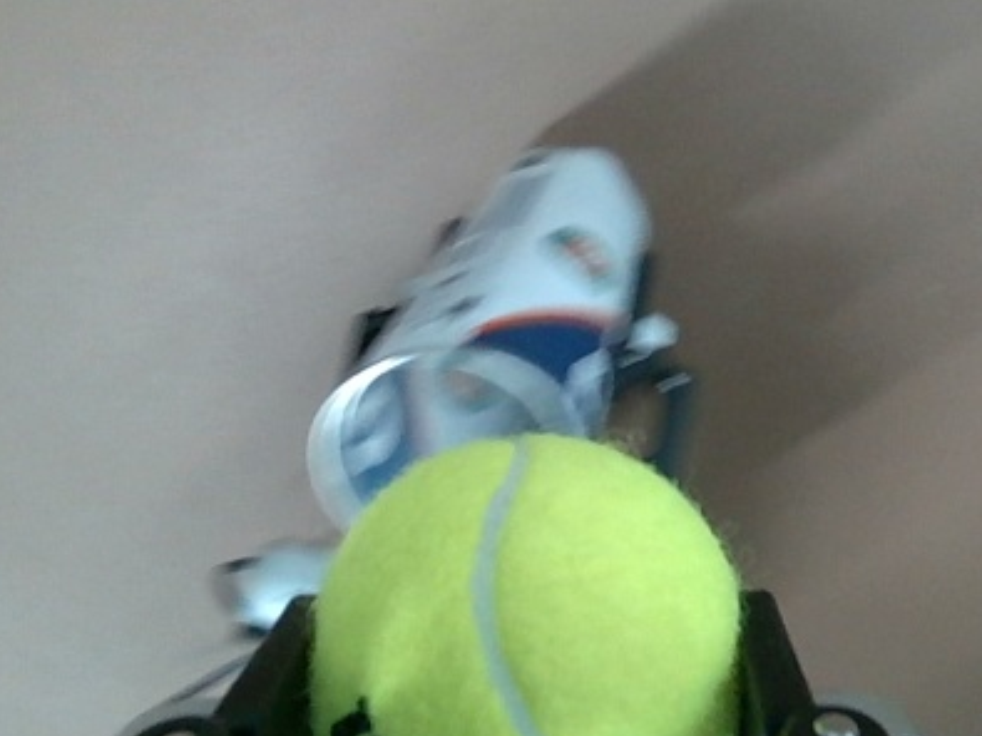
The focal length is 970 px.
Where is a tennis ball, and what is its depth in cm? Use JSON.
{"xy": [525, 637], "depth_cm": 11.4}
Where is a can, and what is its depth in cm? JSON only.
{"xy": [498, 344], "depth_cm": 29.0}
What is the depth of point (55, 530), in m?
0.568
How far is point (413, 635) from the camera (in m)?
0.117
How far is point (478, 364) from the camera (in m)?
0.283
